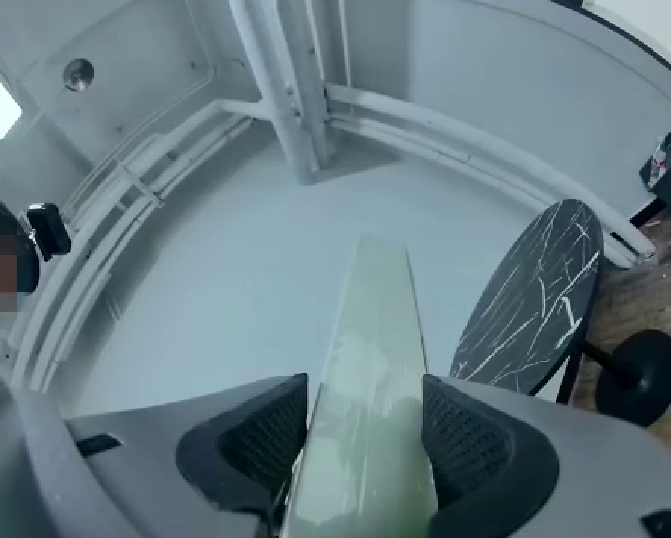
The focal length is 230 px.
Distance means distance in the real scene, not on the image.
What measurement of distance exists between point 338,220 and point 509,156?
3.141ft

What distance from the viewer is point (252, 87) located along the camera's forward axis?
1501 mm

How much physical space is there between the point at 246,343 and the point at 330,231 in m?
0.776

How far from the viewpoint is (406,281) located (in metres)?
0.152

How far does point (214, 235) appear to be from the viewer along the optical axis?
1471mm

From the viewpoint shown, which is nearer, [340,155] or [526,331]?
[526,331]

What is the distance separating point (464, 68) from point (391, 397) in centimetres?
128.3

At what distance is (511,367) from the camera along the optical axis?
16.85 inches

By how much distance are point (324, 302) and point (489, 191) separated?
50.08 inches

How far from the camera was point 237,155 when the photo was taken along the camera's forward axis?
70.18 inches

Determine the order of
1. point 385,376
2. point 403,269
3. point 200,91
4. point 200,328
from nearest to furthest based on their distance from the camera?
point 385,376
point 403,269
point 200,328
point 200,91

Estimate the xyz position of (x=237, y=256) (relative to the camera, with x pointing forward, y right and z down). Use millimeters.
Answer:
(1370, -606, -74)

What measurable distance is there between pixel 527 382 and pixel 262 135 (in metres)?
2.302

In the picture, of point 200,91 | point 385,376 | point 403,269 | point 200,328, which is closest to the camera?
point 385,376

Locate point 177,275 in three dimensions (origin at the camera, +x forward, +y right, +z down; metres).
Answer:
(1.402, -1.057, 0.039)

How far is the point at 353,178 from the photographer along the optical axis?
1.467 metres

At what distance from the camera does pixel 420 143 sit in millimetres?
1050

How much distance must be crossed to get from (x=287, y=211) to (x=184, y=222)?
0.851m

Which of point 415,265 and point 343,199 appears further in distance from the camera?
point 343,199

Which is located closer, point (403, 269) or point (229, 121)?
point (403, 269)

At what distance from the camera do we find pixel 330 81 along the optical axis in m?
1.141

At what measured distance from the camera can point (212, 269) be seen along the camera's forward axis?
1369mm

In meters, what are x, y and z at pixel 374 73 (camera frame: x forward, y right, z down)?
(1.037, 0.192, -1.096)
